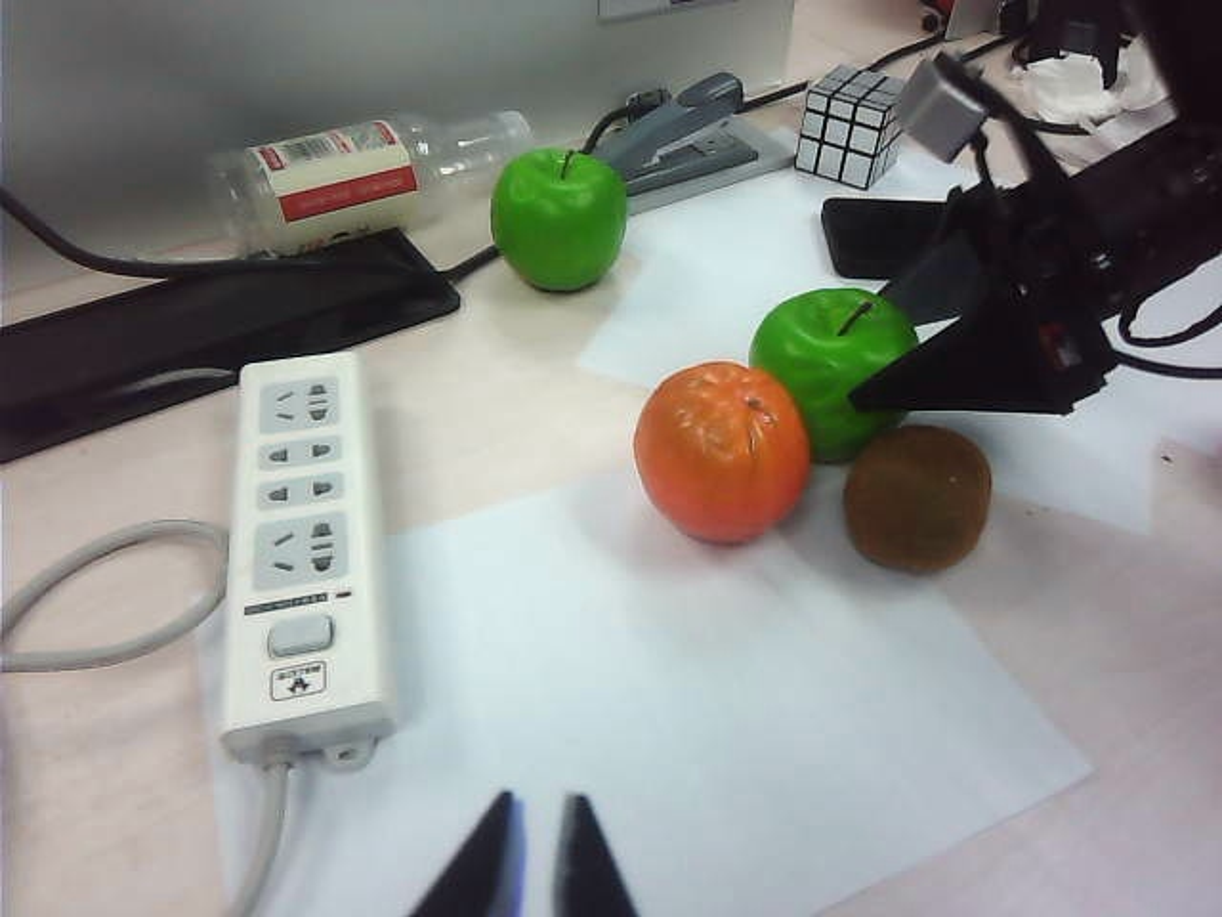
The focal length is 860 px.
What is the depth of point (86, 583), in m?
0.369
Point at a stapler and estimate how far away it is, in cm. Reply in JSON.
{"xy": [682, 134], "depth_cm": 60.2}
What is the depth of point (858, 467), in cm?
38.1
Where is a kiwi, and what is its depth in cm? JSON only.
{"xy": [921, 501], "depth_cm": 35.9}
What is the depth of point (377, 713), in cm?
30.6
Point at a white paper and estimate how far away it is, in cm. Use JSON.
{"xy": [688, 726], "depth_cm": 33.2}
